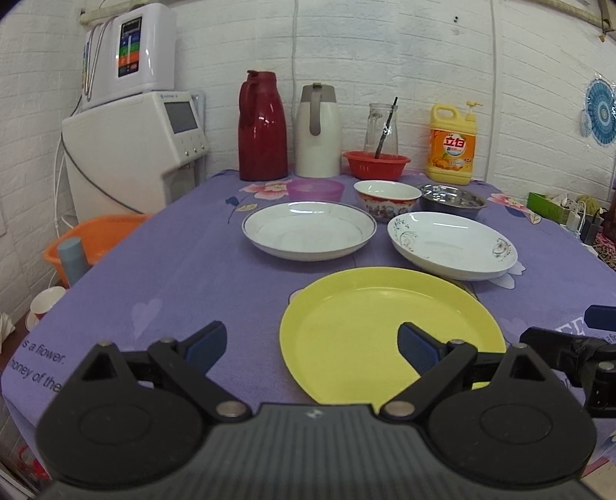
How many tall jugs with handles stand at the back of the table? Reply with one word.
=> Two
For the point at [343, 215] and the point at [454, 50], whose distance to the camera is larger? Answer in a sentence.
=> Of the two, the point at [343, 215] and the point at [454, 50], the farther is the point at [454, 50].
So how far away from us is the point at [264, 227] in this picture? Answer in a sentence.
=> The z-distance from the camera to the point at [264, 227] is 39.0 cm.
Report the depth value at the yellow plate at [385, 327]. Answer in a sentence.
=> The distance between the lens and the yellow plate at [385, 327] is 23.4 cm.
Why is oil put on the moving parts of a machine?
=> Oil reduces friction between the parts, so they wear more slowly and stay cooler.
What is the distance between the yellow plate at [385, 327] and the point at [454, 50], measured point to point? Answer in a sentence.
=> Between the yellow plate at [385, 327] and the point at [454, 50], the distance is 91.4 cm.
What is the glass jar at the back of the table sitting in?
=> The glass jar is sitting in a red plastic basin.
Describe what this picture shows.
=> A black gripper is in front of a table with a purple cloth, which holds plates, bowls, two tall jugs and a yellow bottle, against a white brick wall.
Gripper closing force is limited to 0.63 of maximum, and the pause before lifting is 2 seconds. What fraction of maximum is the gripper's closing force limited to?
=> 0.63 of maximum
